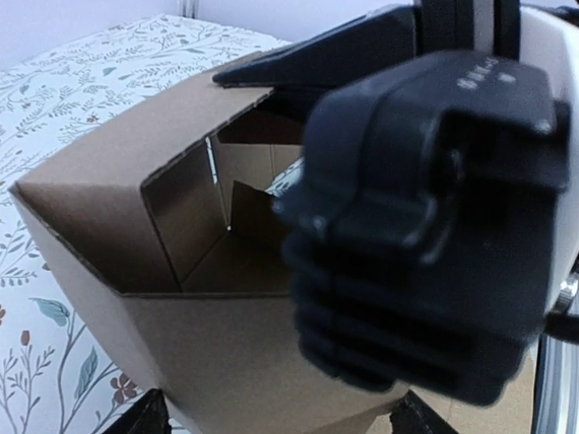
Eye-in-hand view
Operator: What depth would a depth sensor at the camera report for the paper box at 125,177 in inches?
Robot: 2.6
Operator: tool tip to the cardboard at 498,430, distance please
Use inches.
Robot: 6.1
Operator: What vertical jog, in the gripper frame, puts the fingertips in line with the paper box at 125,177 in inches?
Robot: 2.7 up
Operator: what sideways move puts the gripper in line with the paper box at 125,177 in inches?
Robot: 1.2 to the left
